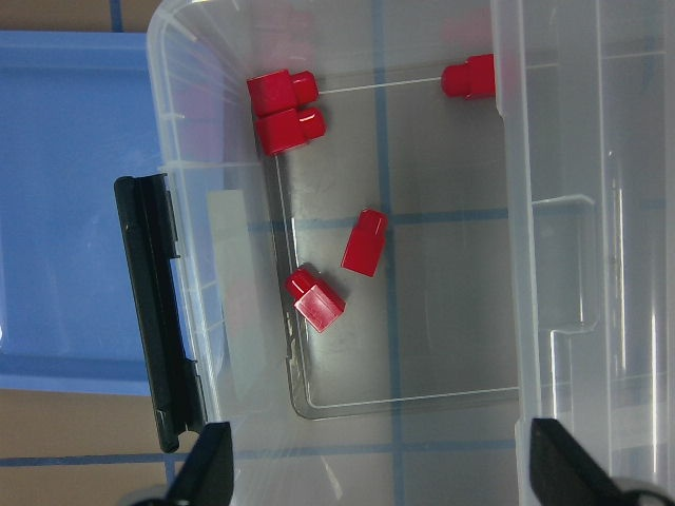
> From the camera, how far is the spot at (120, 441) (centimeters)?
50.7
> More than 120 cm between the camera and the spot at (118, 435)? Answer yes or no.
no
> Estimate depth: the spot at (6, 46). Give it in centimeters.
43.0
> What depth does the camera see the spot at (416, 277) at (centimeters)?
47.3
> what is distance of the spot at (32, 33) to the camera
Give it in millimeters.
429
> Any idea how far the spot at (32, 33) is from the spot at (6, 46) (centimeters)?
2.6
